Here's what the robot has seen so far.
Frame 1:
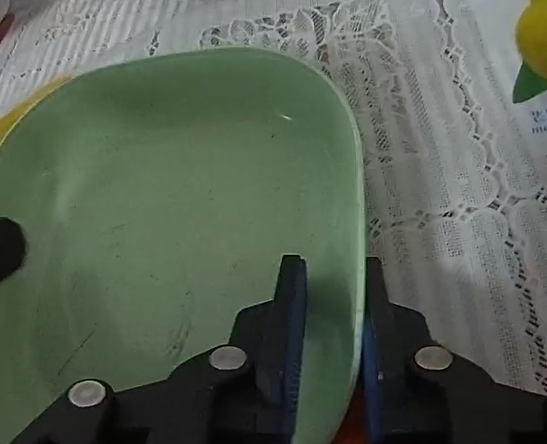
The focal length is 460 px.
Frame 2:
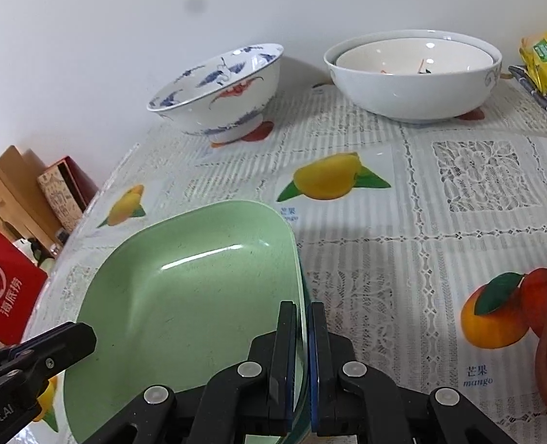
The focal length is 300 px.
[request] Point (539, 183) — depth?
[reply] 16.7 cm.
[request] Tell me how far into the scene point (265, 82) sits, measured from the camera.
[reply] 29.3 cm.
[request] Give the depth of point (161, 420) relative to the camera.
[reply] 5.6 cm.
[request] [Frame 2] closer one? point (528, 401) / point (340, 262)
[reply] Point (528, 401).
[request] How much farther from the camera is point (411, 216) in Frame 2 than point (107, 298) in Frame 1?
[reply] 4.1 cm.
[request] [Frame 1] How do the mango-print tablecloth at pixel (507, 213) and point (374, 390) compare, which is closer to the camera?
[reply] Point (374, 390).
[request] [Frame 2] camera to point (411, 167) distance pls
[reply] 21.7 cm.
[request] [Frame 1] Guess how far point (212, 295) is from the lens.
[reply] 14.0 cm.
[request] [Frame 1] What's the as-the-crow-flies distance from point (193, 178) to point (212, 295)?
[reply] 4.3 cm.
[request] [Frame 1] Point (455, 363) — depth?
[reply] 7.6 cm.
